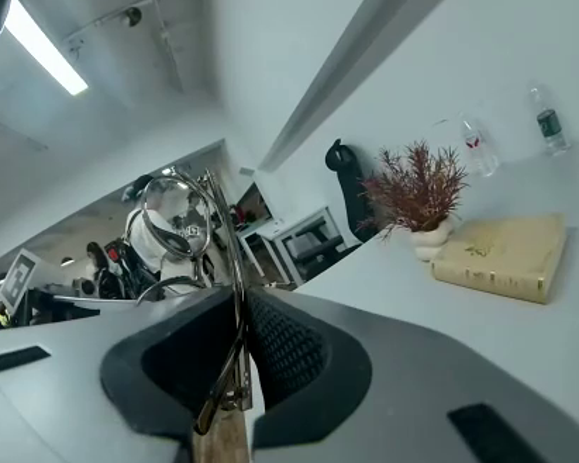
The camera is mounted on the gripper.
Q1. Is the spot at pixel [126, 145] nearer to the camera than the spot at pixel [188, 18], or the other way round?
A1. The spot at pixel [188, 18]

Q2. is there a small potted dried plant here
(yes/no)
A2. Yes

